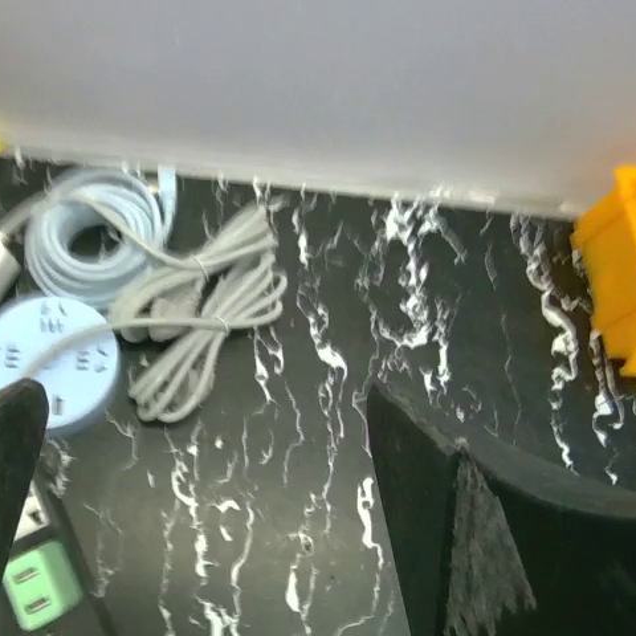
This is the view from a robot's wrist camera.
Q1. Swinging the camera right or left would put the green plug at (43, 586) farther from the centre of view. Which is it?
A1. Right

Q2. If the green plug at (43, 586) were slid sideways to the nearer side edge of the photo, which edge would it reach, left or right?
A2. Left

